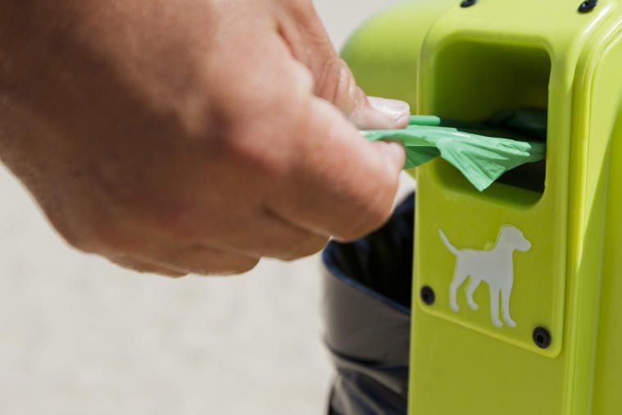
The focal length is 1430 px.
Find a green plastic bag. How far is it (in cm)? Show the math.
Pixel: (472, 143)
Edges: (362, 133), (546, 146)
Apparent size = √((546 - 362)² + (146 - 133)²) = 184 px
Actual size ≈ 8.8 cm
Distance = focal length · actual size / apparent size = 1430 · 8.8 / 184 = 68.4 cm
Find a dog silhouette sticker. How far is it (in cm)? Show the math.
Pixel: (488, 271)
Edges: (474, 310), (505, 225)
Apparent size = √((505 - 474)² + (310 - 225)²) = 90 px
Actual size ≈ 4.5 cm
Distance = focal length · actual size / apparent size = 1430 · 4.5 / 90 = 71.5 cm
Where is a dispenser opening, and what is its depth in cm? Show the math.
Pixel: (495, 96)
Edges: (469, 40), (538, 198)
Apparent size = √((538 - 469)² + (198 - 40)²) = 172 px
Actual size ≈ 9.0 cm
Distance = focal length · actual size / apparent size = 1430 · 9.0 / 172 = 74.8 cm
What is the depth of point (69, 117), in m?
0.571
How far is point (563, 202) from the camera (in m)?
0.672
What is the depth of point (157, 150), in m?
0.568
